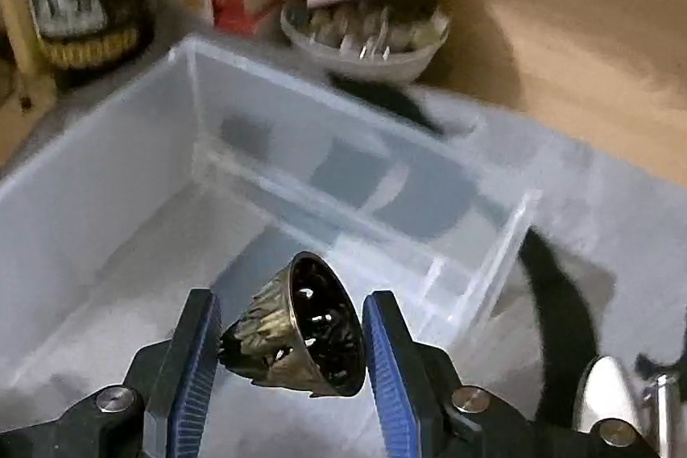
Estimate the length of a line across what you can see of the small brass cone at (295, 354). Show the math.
True size ≈ 3.0 cm
Opposite edges: (264, 386), (350, 300)
Apparent size = √((350 − 264)² + (386 − 300)²) = 122 px
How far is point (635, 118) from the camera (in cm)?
29.1
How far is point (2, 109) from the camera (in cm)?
32.6
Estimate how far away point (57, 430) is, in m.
0.068
